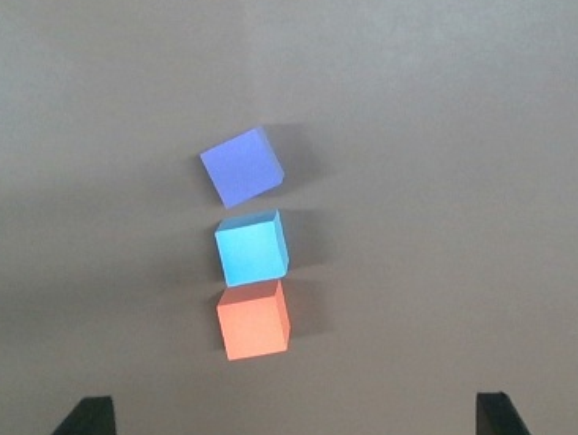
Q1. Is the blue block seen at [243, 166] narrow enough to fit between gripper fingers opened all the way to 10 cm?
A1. yes

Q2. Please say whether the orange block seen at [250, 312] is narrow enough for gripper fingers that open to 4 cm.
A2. no

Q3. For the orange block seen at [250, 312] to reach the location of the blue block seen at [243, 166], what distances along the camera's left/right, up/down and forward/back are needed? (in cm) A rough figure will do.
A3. left by 0, up by 15, back by 3

